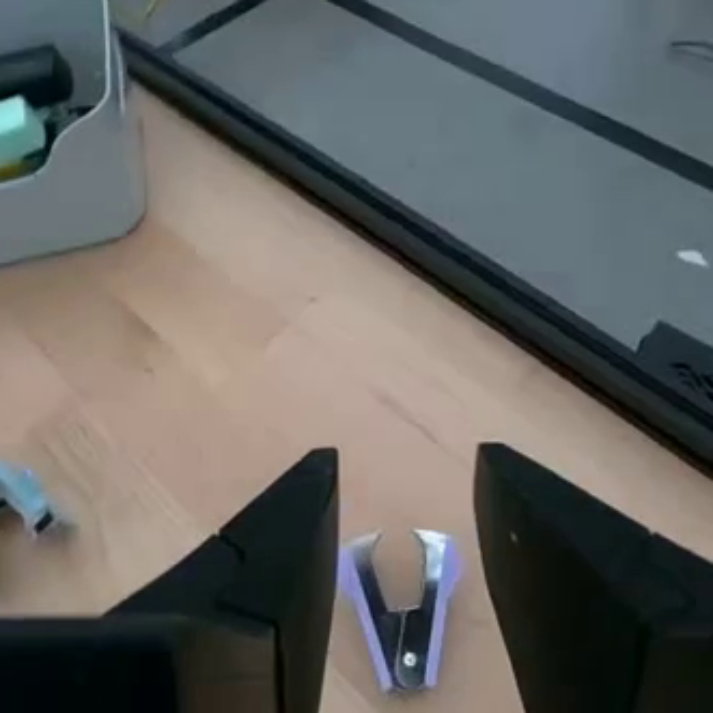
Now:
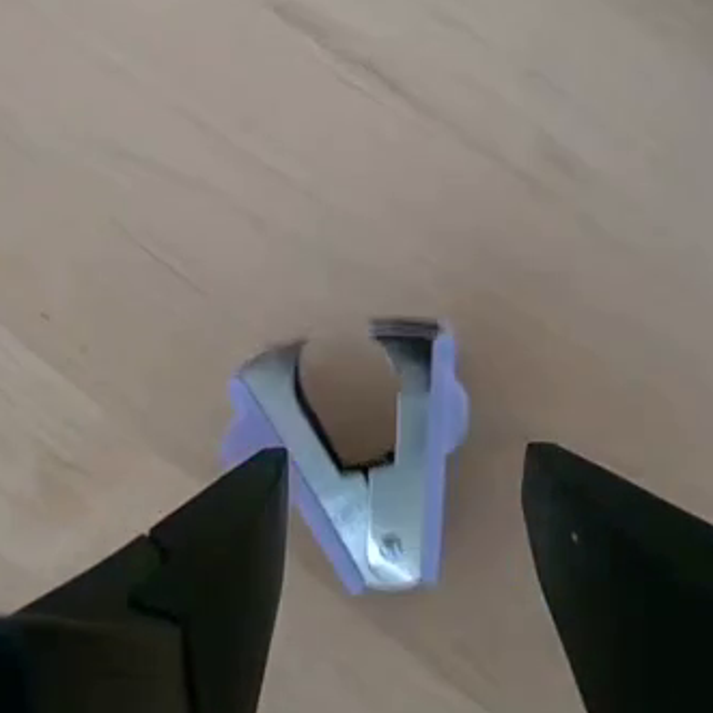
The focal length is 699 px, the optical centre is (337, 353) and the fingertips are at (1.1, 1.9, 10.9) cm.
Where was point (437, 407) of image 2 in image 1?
[445, 571]
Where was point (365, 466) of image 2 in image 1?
[400, 612]
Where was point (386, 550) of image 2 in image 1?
[407, 664]
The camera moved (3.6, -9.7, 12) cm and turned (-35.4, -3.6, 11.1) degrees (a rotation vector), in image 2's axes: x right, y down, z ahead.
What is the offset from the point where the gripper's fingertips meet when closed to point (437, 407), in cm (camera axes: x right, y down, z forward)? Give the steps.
In image 1: (445, 571)
Lens distortion: small
Without the rotation = (445, 571) rotated by (35.4, 3.6, -11.1) degrees = (491, 96)
Disparity in y = 96 - 407 = -311 px
Pixels from centre = 96 - 353 = -257 px
Depth = (focal length * move down - pixels from centre * move ahead) / disparity = (699 * (-9.7) - (-257) * 12) / (-311) = (-6780.3 - (-3084)) / (-311) = -3696.3 / (-311) = 11.9 cm
Right of the camera = (x - centre x) * depth / focal length = (437 - 337) * 11.9 / 699 = 1.7 cm
Down from the camera = (y - centre y) * depth / focal length = (407 - 353) * 11.9 / 699 = 0.9 cm
From the fingertips = (right, down, depth) - fingertips = (1.7, 0.9, 11.9) - (1.1, 1.9, 10.9) = (0.6, -1.0, 1.0) cm
Between the fingers? maybe
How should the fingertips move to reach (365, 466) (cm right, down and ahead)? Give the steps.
In image 1: (400, 612)
Lens distortion: small
Without the rotation = (400, 612) rotated by (35.4, 3.6, -11.1) degrees = (449, 146)
Disparity in y = 146 - 466 = -320 px
Pixels from centre = 146 - 353 = -207 px
Depth = (focal length * move down - pixels from centre * move ahead) / disparity = (699 * (-9.7) - (-207) * 12) / (-320) = (-6780.3 - (-2484)) / (-320) = -4296.3 / (-320) = 13.4 cm
Right of the camera = (x - centre x) * depth / focal length = (365 - 337) * 13.4 / 699 = 0.5 cm
Down from the camera = (y - centre y) * depth / focal length = (466 - 353) * 13.4 / 699 = 2.2 cm
From the fingertips = (right, down, depth) - fingertips = (0.5, 2.2, 13.4) - (1.1, 1.9, 10.9) = (-0.6, 0.3, 2.5) cm
Between the fingers? no
